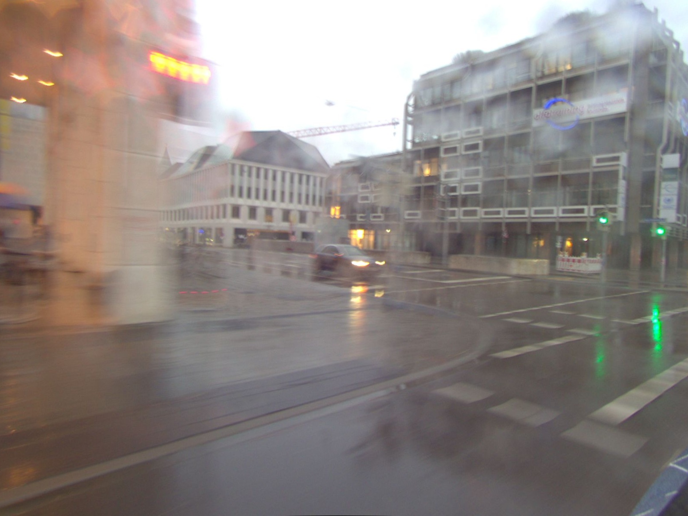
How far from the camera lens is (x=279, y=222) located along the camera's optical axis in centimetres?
7196

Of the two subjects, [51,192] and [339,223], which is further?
[339,223]

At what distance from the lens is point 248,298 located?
1078cm

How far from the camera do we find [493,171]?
1702 inches

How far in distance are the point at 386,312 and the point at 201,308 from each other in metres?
4.04

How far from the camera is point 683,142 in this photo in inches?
1438

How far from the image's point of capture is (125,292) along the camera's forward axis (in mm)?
7124

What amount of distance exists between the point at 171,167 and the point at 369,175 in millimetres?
4996

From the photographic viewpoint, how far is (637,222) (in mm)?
34401

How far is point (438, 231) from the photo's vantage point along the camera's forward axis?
5088 centimetres

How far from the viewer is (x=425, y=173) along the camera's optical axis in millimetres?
49553

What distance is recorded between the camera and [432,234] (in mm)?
54151

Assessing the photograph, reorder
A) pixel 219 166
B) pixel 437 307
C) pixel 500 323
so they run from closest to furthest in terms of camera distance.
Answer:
pixel 500 323 → pixel 437 307 → pixel 219 166

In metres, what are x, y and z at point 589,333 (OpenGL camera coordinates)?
(4.68, -1.38, -8.19)

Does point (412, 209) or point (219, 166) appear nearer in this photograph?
point (412, 209)

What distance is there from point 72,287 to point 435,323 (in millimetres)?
9649

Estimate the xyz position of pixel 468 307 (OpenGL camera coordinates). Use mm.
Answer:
(3186, -1217, -10980)

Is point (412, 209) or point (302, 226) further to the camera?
point (302, 226)

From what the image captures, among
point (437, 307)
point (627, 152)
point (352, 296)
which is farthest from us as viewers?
point (627, 152)

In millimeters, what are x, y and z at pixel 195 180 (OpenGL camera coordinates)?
(-27248, 13673, -78170)

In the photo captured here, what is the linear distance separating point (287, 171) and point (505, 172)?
39459 millimetres

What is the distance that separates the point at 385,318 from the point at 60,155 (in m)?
18.0

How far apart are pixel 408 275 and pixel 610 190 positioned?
3365 cm
